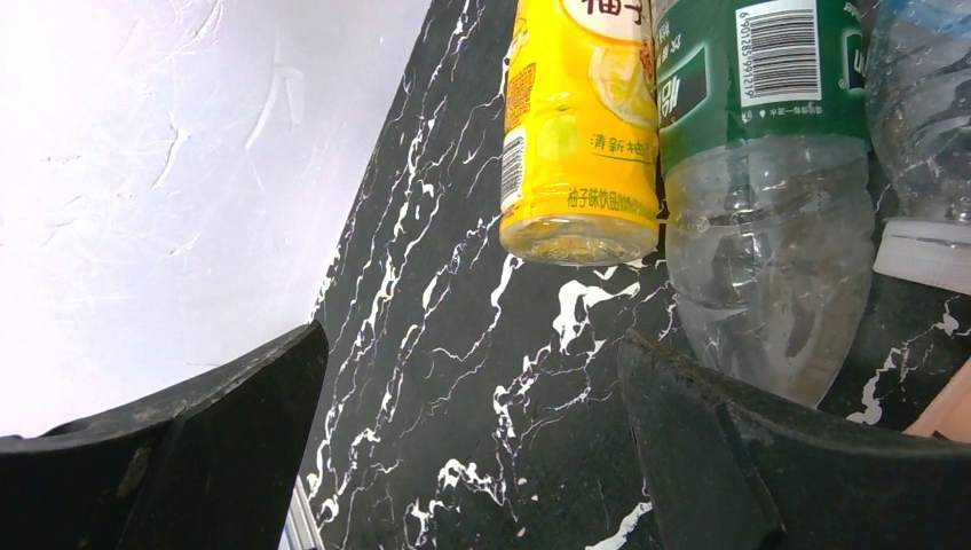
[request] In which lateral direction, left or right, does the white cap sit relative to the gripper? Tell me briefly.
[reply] I'm going with right.
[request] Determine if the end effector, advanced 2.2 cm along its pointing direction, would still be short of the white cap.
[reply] No.
